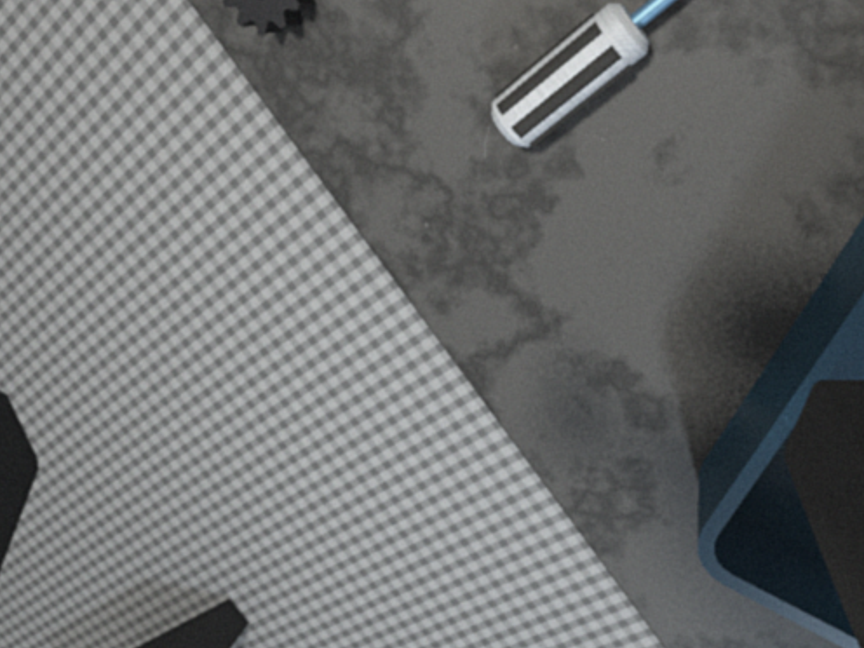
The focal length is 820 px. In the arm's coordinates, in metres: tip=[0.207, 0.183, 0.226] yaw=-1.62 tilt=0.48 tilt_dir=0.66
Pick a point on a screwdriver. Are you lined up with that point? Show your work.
Screwdriver: pixel (586, 63)
Where the gripper would land: (626, 110)
Offset right in the picture ~ -0.014 m
Offset up in the picture ~ 0.020 m
Picture right, in the arm's axes = (cos(yaw), sin(yaw)) = (cos(-1.62), sin(-1.62)) = (-0.049, -0.999)
Picture up, in the arm's axes = (-sin(yaw), cos(yaw)) = (0.999, -0.049)
Move = offset right * picture right + offset up * picture up = -0.014 * (-0.049, -0.999) + 0.020 * (0.999, -0.049) = (0.021, 0.013) m
Goal = tip + move = (0.207, 0.183) + (0.021, 0.013) = (0.228, 0.196) m
Distance to move = sqrt(0.021**2 + 0.013**2) = 0.025 m
Lined up (within 0.02 m)? 0.025 >= 0.02, so no
